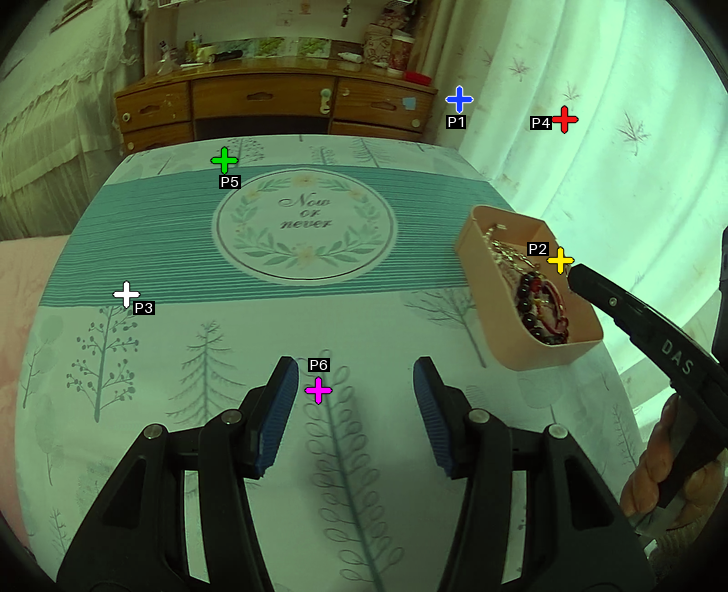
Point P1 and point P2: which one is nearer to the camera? point P2
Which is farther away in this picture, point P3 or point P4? point P4
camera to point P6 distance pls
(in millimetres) about 179mm
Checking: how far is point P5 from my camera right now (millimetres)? about 352mm
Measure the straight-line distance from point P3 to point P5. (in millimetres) about 253mm
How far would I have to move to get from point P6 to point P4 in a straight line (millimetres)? about 643mm
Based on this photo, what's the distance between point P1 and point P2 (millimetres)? about 660mm
